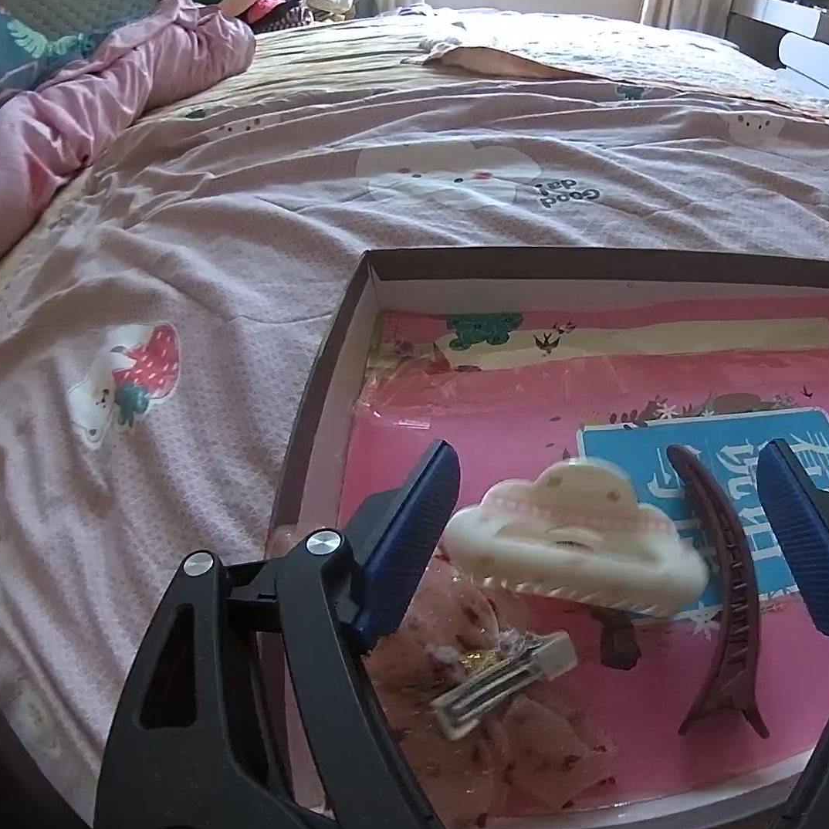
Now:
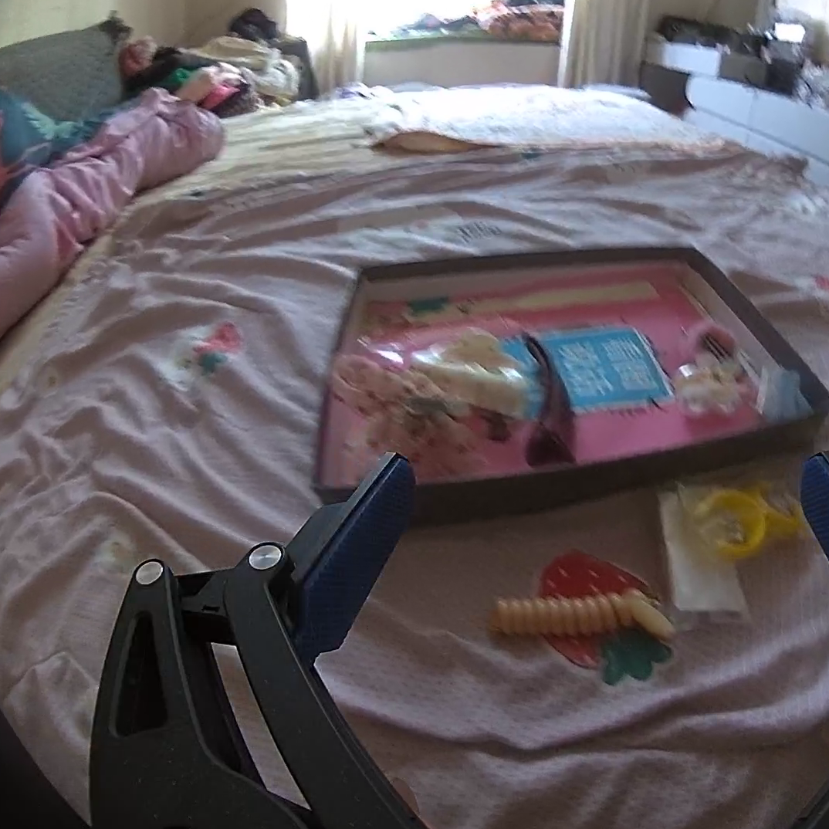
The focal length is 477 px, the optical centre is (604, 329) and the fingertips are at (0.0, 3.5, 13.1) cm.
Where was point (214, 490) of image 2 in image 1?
[116, 670]
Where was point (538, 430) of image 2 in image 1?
[699, 654]
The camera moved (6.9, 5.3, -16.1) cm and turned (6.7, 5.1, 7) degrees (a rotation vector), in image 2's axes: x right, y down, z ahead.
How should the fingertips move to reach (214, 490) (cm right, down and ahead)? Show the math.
In image 1: (116, 670)
Lens distortion: too large to triangulate
Estimated depth: about 19.1 cm
Right of the camera: about -22.1 cm
Down from the camera: about 9.2 cm
From the fingertips = (right, down, depth) - fingertips = (-22.1, 9.2, 19.1) - (0.0, 3.5, 13.1) = (-22.1, 5.7, 6.0) cm
Between the fingers? no
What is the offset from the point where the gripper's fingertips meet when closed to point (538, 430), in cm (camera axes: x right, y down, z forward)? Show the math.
In image 1: (699, 654)
Lens distortion: too large to triangulate
Estimated depth: about 25.1 cm
Right of the camera = (x - centre x) * depth / focal length = (538 - 604) * 25.1 / 477 = -3.5 cm
Down from the camera = (y - centre y) * depth / focal length = (430 - 329) * 25.1 / 477 = 5.3 cm
From the fingertips = (right, down, depth) - fingertips = (-3.5, 5.3, 25.1) - (0.0, 3.5, 13.1) = (-3.5, 1.8, 12.0) cm
Between the fingers? no
